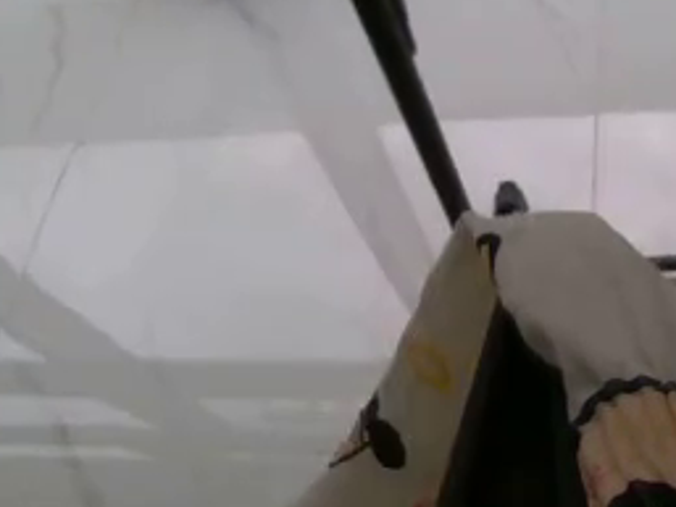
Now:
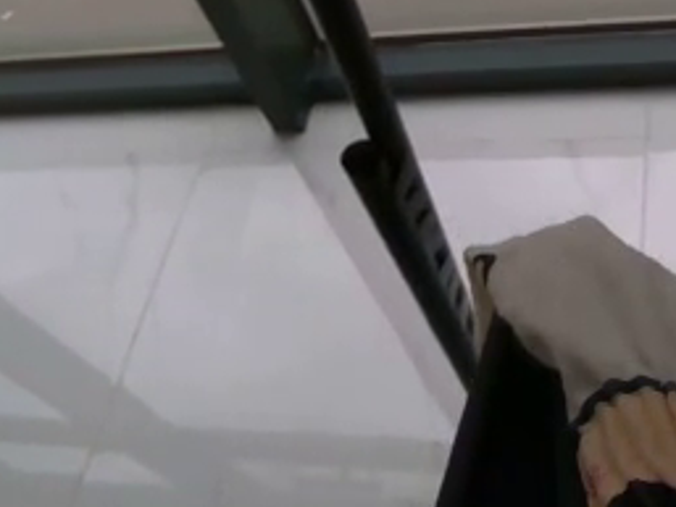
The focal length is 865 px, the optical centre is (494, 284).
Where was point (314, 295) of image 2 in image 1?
[252, 120]
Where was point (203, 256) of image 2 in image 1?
[135, 92]
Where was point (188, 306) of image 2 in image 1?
[117, 139]
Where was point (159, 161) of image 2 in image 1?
[89, 9]
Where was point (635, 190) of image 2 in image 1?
[593, 5]
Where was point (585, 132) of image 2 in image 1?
out of view
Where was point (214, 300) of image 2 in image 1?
[145, 132]
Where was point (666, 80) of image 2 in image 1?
out of view
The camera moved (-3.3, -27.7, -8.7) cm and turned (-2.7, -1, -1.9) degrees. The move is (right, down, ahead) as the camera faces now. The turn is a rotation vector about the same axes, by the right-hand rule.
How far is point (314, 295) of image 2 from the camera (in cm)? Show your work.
Match in image 1: (252, 120)
Lens distortion: small
Without the rotation = (252, 120) rotated by (2.7, 1, 1.9) degrees = (272, 70)
Disparity in y = 70 - 295 = -225 px
Pixels from centre = 70 - 284 = -214 px
Depth = (focal length × move down - pixels from centre × move ahead) / disparity = (865 × (-27.7) - (-214) × (-8.7)) / (-225) = (-23960.5 - 1861.8) / (-225) = -25822.3 / (-225) = 114.8 cm
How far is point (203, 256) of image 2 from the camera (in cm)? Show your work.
Match in image 1: (135, 92)
Lens distortion: small
Without the rotation = (135, 92) rotated by (2.7, 1, 1.9) degrees = (156, 39)
Disparity in y = 39 - 256 = -217 px
Pixels from centre = 39 - 284 = -245 px
Depth = (focal length × move down - pixels from centre × move ahead) / disparity = (865 × (-27.7) - (-245) × (-8.7)) / (-217) = (-23960.5 - 2131.5) / (-217) = -26092 / (-217) = 120.2 cm
